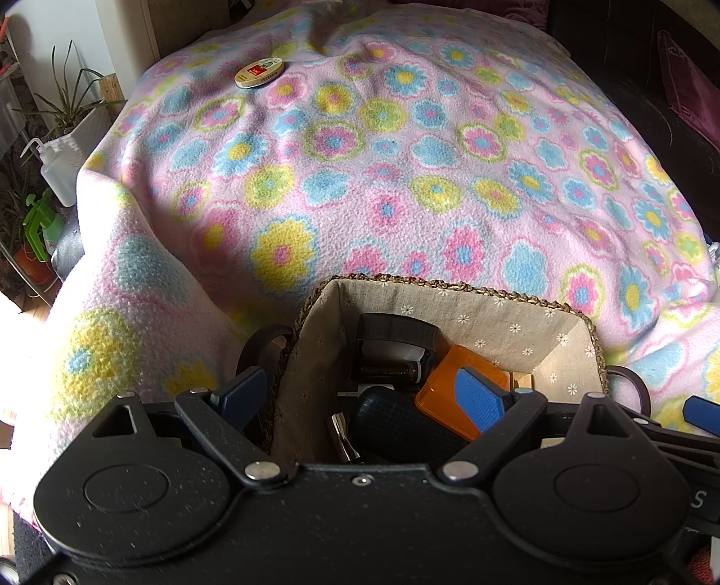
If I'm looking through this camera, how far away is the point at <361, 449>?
241 mm.
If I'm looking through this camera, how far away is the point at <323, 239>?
269 mm.
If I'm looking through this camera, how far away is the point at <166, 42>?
417 mm.
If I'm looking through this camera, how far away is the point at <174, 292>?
161 mm.
